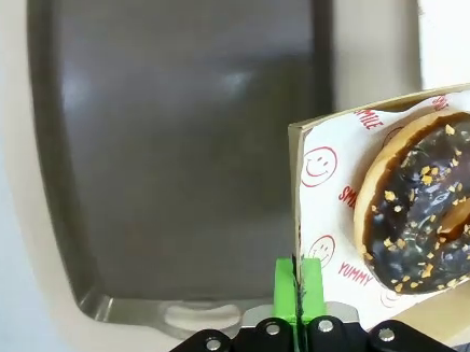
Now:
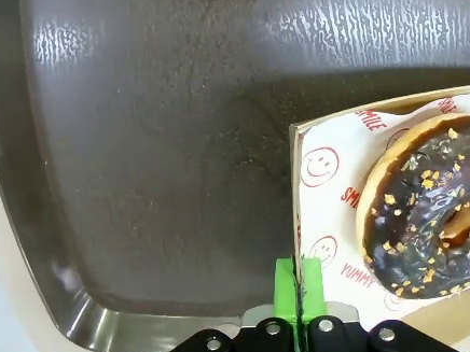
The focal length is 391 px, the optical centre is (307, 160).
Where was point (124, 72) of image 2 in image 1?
[119, 163]
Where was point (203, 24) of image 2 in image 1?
[156, 141]
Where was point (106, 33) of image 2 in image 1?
[109, 144]
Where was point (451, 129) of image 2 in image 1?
moved
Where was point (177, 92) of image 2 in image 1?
[145, 173]
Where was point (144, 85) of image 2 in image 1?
[129, 170]
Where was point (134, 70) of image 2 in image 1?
[123, 162]
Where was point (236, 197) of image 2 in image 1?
[175, 227]
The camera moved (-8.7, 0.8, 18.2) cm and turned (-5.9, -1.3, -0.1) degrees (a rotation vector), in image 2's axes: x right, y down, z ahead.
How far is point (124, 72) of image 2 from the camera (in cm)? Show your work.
In image 1: (119, 163)
Lens distortion: too large to triangulate
Depth ≈ 17.0 cm
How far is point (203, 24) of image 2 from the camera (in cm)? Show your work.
In image 1: (156, 141)
Lens distortion: too large to triangulate
Depth ≈ 16.7 cm
